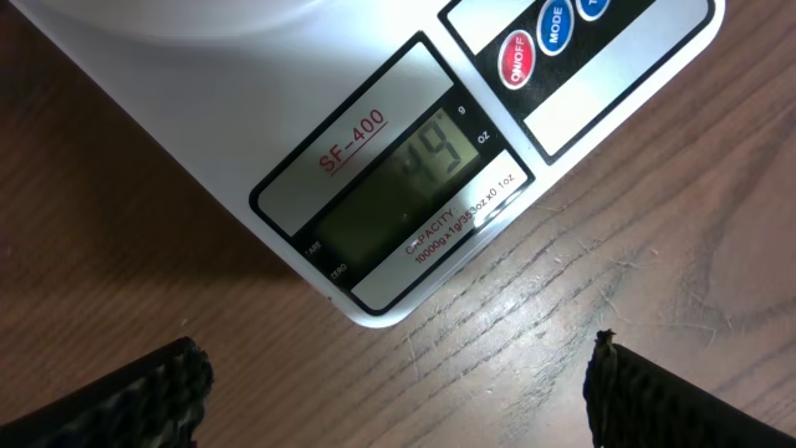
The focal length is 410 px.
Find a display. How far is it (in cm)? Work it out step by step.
Pixel: (402, 192)
Endpoints: (336, 253), (463, 134)
Size in pixels = √((463 − 336)² + (253 − 134)²) = 174 px
Physical size ≈ 5.2 cm
Depth = focal length × physical size ÷ size in pixels = 410 × 5.2 ÷ 174 = 12.3 cm
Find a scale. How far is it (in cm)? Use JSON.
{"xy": [377, 122], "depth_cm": 11.3}
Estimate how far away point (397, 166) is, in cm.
11.8
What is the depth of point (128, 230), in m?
0.134
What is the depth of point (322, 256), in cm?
12.1
